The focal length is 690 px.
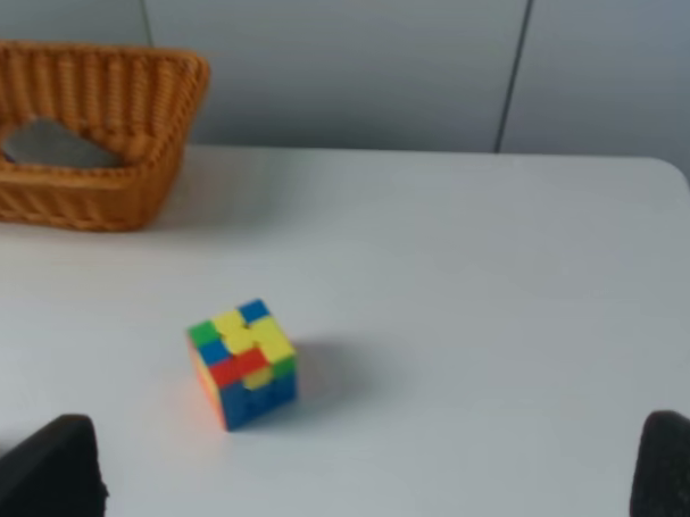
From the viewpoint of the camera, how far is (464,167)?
2.168ft

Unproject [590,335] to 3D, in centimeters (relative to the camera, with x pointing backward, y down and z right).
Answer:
(-53.7, 6.0, 18.9)

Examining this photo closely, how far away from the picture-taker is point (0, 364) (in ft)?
1.64

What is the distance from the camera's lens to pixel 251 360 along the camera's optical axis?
44.0 cm

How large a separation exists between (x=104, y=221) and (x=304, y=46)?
27.8 cm

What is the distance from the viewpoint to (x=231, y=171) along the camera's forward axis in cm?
64.5

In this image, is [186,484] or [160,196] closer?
[186,484]

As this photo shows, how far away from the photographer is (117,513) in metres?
0.08

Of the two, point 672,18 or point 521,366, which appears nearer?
point 521,366

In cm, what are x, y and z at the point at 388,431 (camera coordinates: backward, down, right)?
(-47.6, 11.9, 3.0)

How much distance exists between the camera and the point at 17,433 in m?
0.46

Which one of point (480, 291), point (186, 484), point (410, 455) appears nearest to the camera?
point (186, 484)

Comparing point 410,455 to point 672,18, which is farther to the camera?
point 672,18

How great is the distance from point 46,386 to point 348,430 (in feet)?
0.70

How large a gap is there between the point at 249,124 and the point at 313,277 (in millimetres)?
285

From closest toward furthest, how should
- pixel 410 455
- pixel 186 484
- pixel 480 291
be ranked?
pixel 186 484 < pixel 410 455 < pixel 480 291

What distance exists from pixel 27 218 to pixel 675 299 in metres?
0.54

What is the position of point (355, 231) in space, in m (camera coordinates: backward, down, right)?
(-0.600, -0.024, 0.009)

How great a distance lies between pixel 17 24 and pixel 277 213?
1.213 ft

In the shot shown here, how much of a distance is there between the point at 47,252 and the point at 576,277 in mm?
435

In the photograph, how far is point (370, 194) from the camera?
2.071 ft

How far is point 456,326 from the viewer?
1.762ft

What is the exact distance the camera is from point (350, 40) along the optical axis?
27.40 inches
